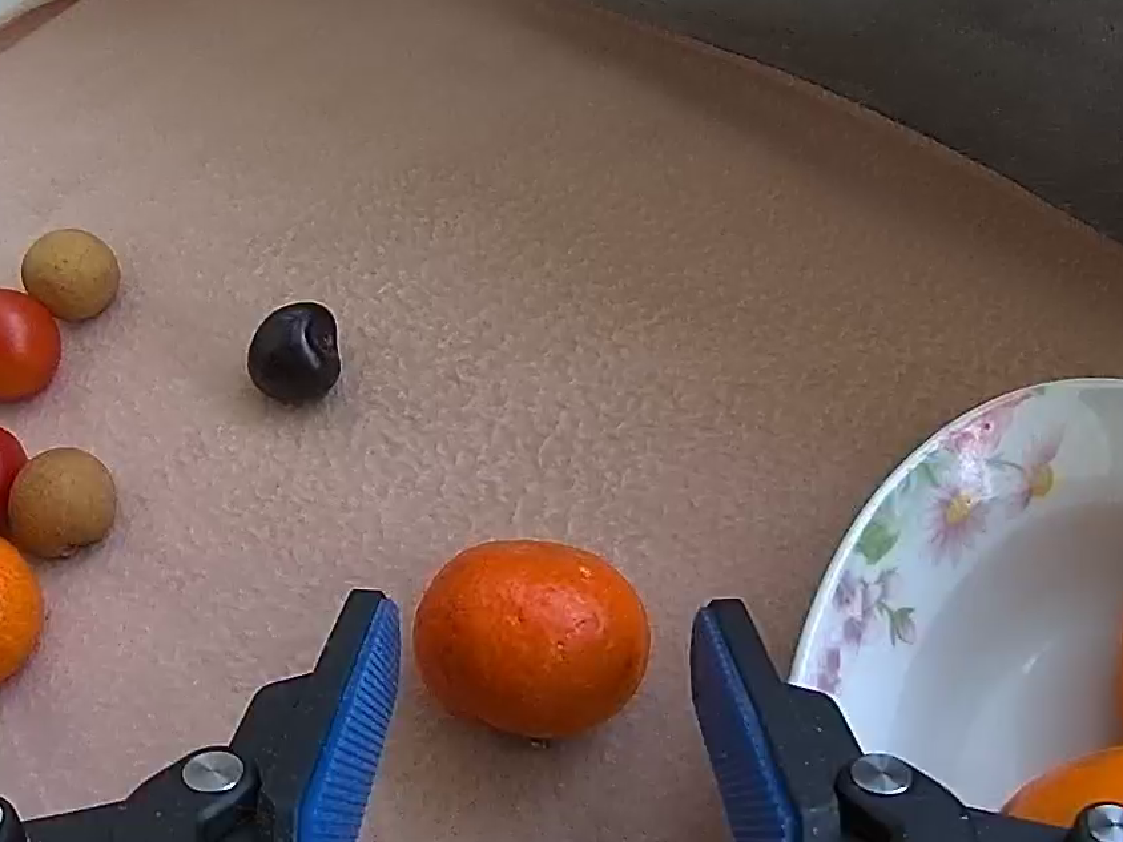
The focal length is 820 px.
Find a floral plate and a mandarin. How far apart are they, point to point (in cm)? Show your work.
Floral plate: pixel (971, 581), depth: about 14.8 cm
Mandarin: pixel (532, 637), depth: about 13.0 cm
Gap in the image plane: about 8.9 cm
Depth gap = 14.8 - 13.0 = 1.8 cm
Straight-line distance = sqrt(gap in the image plane^2 + depth gap^2) = sqrt(8.9^2 + 1.8^2) = 9.1 cm
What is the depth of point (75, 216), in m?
0.240
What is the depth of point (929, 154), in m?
0.223
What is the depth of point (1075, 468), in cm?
15.4
